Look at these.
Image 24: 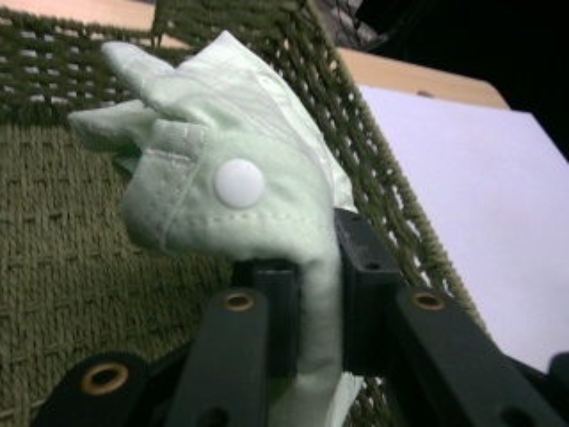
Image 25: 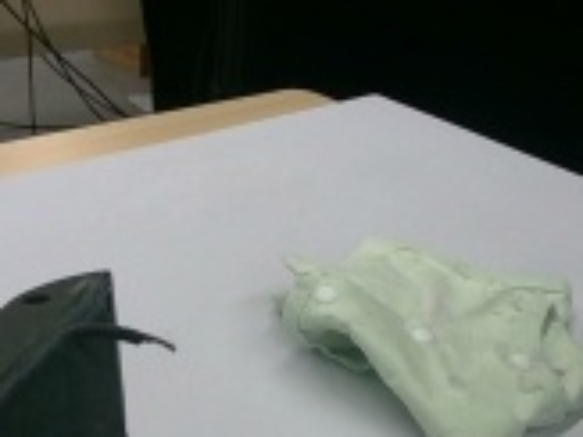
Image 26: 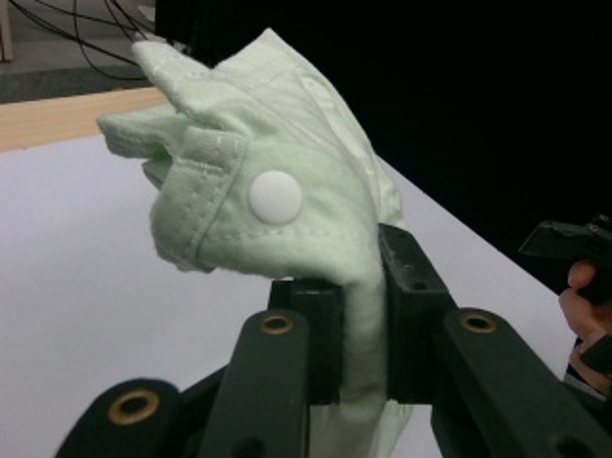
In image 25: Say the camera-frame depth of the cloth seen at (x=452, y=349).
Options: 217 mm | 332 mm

332 mm

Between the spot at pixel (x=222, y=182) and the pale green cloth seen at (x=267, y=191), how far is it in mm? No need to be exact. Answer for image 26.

9 mm

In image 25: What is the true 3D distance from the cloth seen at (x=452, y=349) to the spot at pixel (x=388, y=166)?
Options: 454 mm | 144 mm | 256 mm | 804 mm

256 mm

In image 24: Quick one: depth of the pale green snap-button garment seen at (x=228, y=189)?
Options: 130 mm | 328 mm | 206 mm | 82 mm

82 mm

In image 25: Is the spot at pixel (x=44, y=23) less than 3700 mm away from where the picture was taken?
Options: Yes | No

Yes

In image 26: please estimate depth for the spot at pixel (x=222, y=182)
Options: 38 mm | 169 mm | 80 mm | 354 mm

80 mm

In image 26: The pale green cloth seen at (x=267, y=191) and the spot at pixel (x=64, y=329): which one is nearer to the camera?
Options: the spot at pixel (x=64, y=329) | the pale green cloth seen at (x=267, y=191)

the pale green cloth seen at (x=267, y=191)

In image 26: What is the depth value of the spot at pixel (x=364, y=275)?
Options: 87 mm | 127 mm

87 mm

